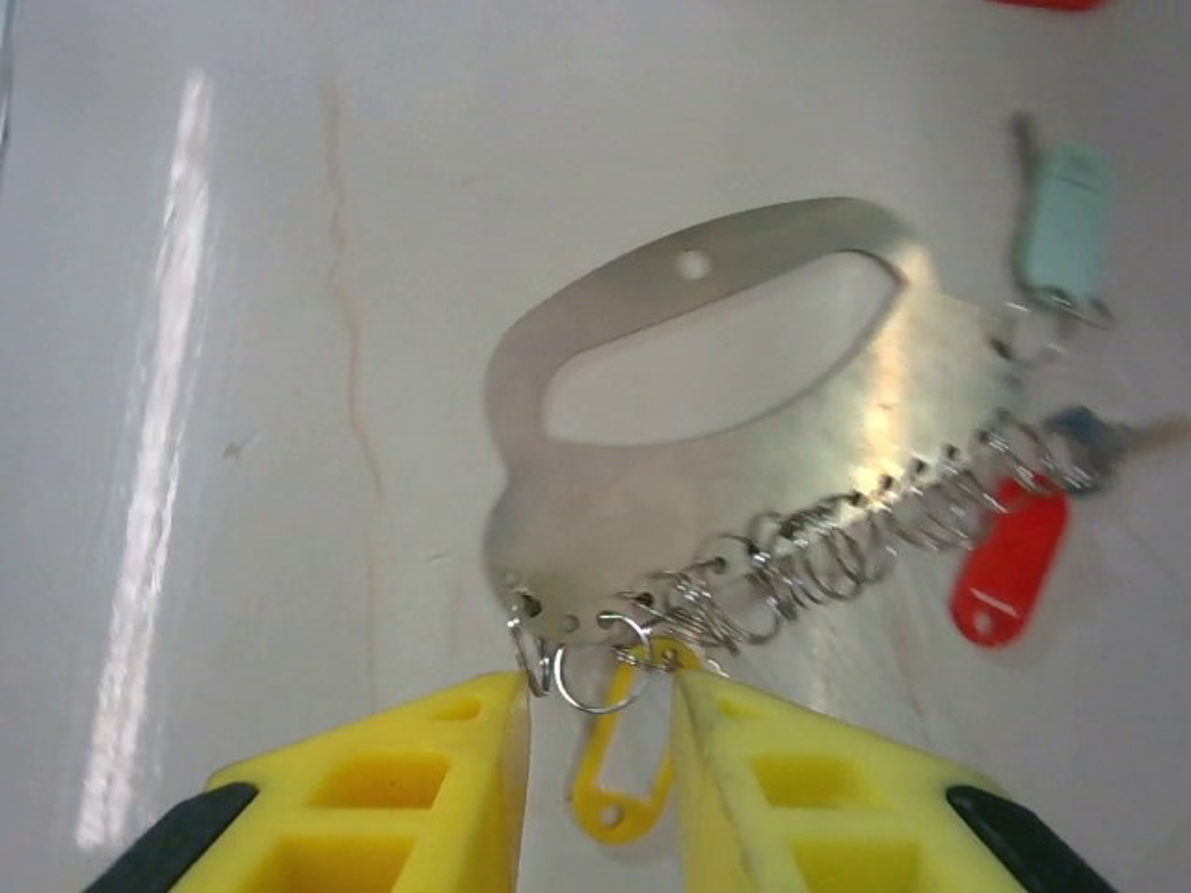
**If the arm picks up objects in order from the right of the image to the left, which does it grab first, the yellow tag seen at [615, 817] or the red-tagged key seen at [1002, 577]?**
the red-tagged key

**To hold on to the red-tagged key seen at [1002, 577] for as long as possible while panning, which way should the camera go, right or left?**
right

